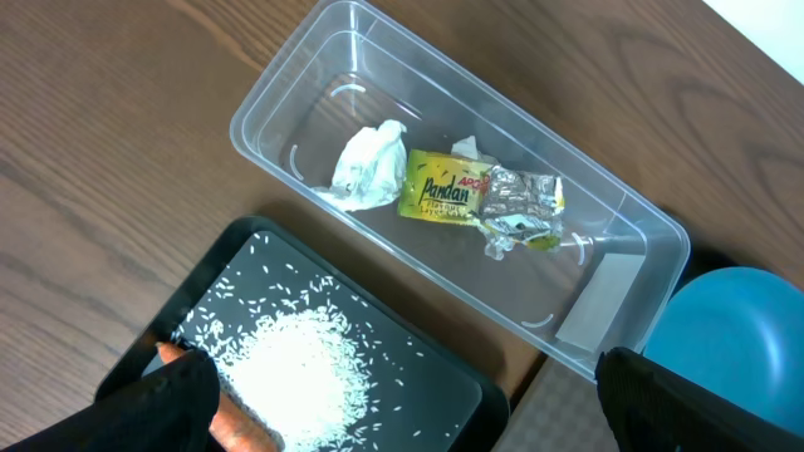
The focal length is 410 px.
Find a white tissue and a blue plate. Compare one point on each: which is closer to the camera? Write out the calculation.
White tissue: at (369, 168), depth ≈ 32.5 cm
Blue plate: at (726, 338), depth ≈ 40.5 cm
Compare the depths: 32.5 < 40.5
Closer to the camera: white tissue
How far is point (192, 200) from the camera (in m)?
0.342
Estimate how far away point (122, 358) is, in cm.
30.3
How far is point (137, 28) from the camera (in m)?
0.345
